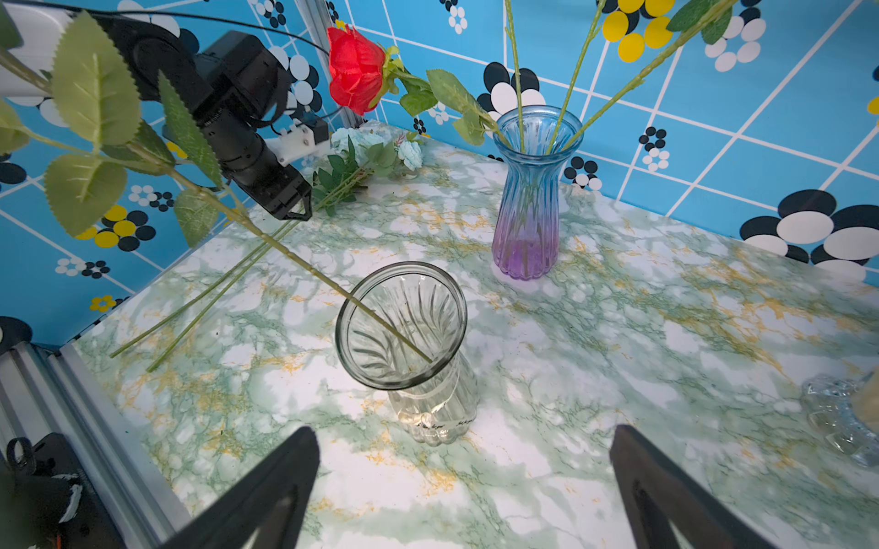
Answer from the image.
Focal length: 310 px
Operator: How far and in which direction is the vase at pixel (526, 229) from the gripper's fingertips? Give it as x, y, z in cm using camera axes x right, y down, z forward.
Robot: [9.4, -9.9, 31.7]
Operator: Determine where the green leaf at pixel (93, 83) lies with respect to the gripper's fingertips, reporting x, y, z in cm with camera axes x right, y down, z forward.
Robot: [-16.3, -12.8, 4.2]
